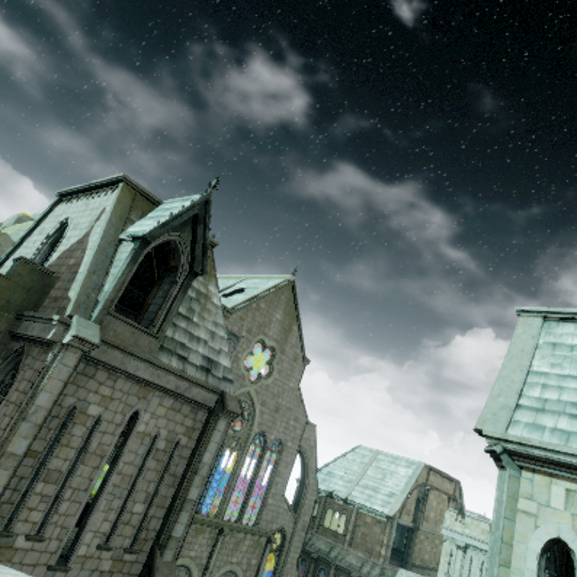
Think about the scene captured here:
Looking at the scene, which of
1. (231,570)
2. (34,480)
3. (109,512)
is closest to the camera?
(34,480)

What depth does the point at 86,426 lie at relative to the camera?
653 inches

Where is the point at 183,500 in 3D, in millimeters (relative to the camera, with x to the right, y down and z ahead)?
(-3608, 7431, 18752)

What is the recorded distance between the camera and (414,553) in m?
52.1

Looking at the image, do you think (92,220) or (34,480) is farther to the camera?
(92,220)

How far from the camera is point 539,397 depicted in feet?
40.1

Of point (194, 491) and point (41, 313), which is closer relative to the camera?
point (41, 313)

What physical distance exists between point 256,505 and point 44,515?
32.3 metres

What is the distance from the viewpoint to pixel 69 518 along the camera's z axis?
16.4 metres

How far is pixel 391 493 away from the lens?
52.1m

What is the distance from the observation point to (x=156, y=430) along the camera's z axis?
1833 centimetres

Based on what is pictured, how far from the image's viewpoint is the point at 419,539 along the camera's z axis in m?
52.8

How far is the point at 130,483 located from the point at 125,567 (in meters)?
2.66

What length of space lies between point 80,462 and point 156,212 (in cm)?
896

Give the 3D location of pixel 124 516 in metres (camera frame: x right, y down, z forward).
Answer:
(-5.32, 7.39, 17.68)

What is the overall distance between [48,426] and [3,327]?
4386mm

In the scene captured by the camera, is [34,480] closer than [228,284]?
Yes

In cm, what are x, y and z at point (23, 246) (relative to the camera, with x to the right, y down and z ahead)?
(-1215, -221, 2323)

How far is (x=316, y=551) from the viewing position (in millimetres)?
52382

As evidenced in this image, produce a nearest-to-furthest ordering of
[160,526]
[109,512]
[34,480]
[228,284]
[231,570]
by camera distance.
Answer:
[34,480] < [109,512] < [160,526] < [231,570] < [228,284]

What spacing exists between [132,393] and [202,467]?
13.4 feet

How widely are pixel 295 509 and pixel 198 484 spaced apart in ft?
101

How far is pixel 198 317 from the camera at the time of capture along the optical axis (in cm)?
2029
